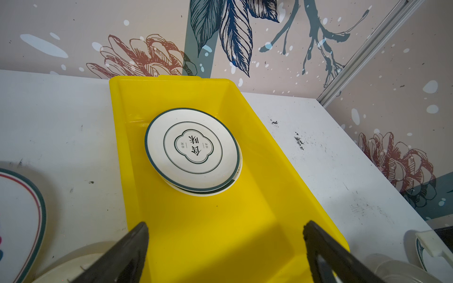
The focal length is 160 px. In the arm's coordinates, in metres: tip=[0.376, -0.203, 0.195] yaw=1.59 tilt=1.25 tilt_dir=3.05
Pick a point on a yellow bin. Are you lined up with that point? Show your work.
Yellow bin: at (227, 237)
Where the gripper would land if lowered vertically: (182, 271)
Offset right in the image ≈ 0.065 m
Offset up in the image ≈ 0.042 m
Image right, in the arm's axes = (cos(yaw), sin(yaw)) = (cos(1.59), sin(1.59)) = (-0.019, 1.000)
Image up, in the arm's axes = (-sin(yaw), cos(yaw)) = (-1.000, -0.019)
Move = offset right · image right + offset up · image up = 0.065 · (-0.019, 1.000) + 0.042 · (-1.000, -0.019) = (-0.043, 0.064) m
New position = tip + move = (0.376, -0.203) + (-0.043, 0.064) = (0.333, -0.139) m
Distance to move = √((-0.043)² + 0.064²) = 0.077 m
Lined up (within 0.02 m)? 0.077 ≥ 0.02, so no
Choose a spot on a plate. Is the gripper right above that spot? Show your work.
Plate: at (191, 144)
Where the gripper would land if lowered vertically: (182, 271)
Offset right in the image ≈ -0.020 m (as if seen from straight overhead; perspective puts the point's pixel right of the landing spot)
Offset up in the image ≈ 0.175 m
Image right, in the arm's axes = (cos(yaw), sin(yaw)) = (cos(1.59), sin(1.59)) = (-0.019, 1.000)
Image up, in the arm's axes = (-sin(yaw), cos(yaw)) = (-1.000, -0.019)
Move = offset right · image right + offset up · image up = -0.020 · (-0.019, 1.000) + 0.175 · (-1.000, -0.019) = (-0.175, -0.023) m
New position = tip + move = (0.376, -0.203) + (-0.175, -0.023) = (0.201, -0.226) m
Distance to move = √((-0.175)² + (-0.023)²) = 0.177 m
Lined up (within 0.02 m)? 0.177 ≥ 0.02, so no
